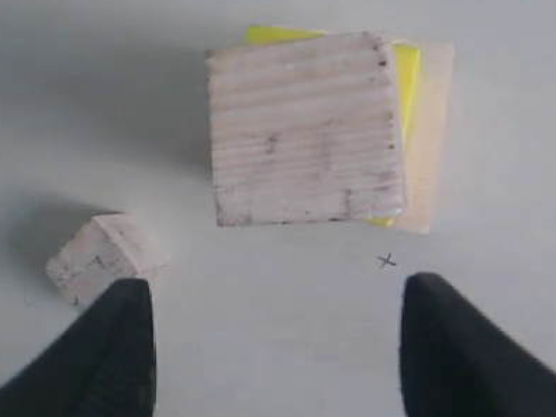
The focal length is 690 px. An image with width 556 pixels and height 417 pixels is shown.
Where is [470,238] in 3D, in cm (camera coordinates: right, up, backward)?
(9.8, -1.5, -35.8)

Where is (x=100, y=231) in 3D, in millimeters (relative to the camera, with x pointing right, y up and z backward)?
(-93, -12, -366)

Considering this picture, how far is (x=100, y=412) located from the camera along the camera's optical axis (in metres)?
0.090

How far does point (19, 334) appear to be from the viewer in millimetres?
423

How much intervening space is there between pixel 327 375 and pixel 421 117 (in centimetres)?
16.2

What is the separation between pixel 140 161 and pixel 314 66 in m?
0.245

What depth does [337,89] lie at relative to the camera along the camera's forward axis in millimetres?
171

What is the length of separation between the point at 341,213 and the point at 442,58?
0.430ft

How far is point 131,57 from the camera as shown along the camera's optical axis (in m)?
0.399

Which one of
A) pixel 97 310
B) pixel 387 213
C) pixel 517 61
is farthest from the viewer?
pixel 517 61

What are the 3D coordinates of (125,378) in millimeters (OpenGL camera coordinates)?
(-21, -24, -101)

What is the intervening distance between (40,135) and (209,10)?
12.8 cm

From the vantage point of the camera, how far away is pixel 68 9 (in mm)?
407

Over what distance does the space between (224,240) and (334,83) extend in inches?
8.96

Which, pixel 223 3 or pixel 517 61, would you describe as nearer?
pixel 517 61

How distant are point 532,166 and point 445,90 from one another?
96 millimetres

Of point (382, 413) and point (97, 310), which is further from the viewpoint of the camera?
point (382, 413)

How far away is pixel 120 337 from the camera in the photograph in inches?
3.83

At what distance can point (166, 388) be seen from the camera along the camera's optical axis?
40.1 centimetres

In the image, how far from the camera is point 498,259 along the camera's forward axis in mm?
355

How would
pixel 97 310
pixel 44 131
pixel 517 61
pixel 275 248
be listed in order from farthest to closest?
1. pixel 44 131
2. pixel 275 248
3. pixel 517 61
4. pixel 97 310

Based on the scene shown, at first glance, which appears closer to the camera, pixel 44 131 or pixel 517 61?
pixel 517 61

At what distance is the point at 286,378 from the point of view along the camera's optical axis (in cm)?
38.4
